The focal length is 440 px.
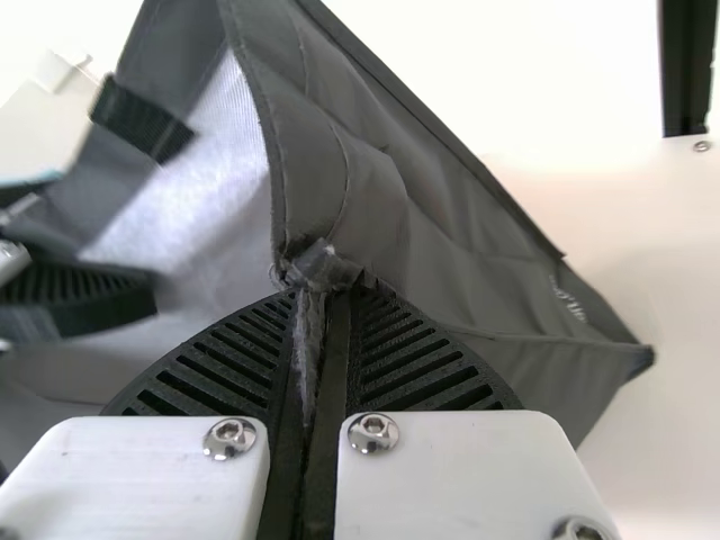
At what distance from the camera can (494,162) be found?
0.621 meters

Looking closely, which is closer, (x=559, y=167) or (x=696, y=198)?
(x=696, y=198)

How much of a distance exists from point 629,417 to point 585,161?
0.311 metres

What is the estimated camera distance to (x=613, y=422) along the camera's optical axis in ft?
1.290

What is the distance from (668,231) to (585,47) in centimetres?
20.6

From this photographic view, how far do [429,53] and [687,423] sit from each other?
1.495 ft

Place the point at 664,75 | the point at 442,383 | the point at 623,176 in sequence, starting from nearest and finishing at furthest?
the point at 442,383
the point at 664,75
the point at 623,176

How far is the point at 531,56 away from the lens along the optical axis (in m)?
0.475

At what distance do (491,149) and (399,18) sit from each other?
0.222 metres

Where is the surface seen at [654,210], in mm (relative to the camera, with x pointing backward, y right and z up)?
(-469, 315, 62)

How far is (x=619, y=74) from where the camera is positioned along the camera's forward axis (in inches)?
18.04

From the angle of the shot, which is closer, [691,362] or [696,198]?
[691,362]

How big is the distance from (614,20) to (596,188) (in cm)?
17.9

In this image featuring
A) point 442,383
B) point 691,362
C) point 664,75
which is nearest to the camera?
point 442,383

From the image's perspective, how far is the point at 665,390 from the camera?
38.5 cm

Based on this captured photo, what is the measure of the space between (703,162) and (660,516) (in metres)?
0.356

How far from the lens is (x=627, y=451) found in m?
0.378

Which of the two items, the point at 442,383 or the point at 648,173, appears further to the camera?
the point at 648,173

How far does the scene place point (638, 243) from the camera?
18.11 inches

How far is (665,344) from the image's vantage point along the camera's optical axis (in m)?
0.402

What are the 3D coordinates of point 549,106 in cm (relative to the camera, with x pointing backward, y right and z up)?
(-52.5, 22.6, 19.5)

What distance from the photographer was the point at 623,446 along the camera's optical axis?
380 millimetres

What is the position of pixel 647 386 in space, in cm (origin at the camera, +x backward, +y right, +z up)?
(-39.4, 25.8, -10.6)
